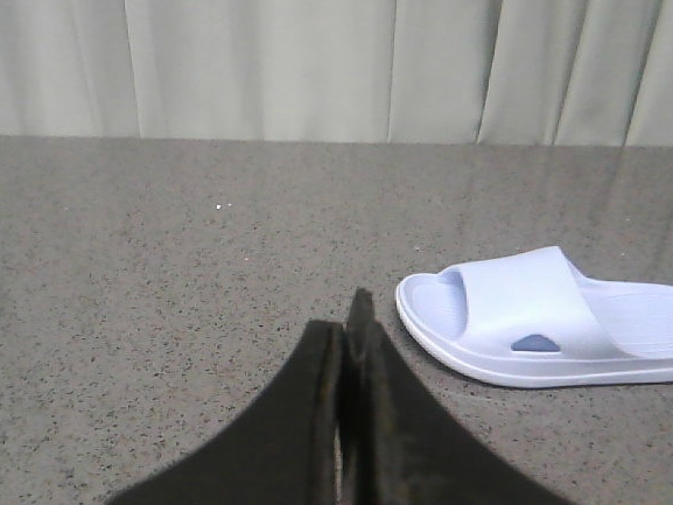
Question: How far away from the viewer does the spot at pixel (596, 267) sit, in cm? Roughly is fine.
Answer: 51 centimetres

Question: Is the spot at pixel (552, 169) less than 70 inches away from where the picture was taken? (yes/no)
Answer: Yes

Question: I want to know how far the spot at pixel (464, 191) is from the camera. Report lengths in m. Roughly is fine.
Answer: 0.63 metres

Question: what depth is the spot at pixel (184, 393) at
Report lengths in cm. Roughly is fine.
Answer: 38 centimetres

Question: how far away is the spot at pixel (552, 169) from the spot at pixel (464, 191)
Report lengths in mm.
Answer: 133 millimetres

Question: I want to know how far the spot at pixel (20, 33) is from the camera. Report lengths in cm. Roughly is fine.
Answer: 67 centimetres

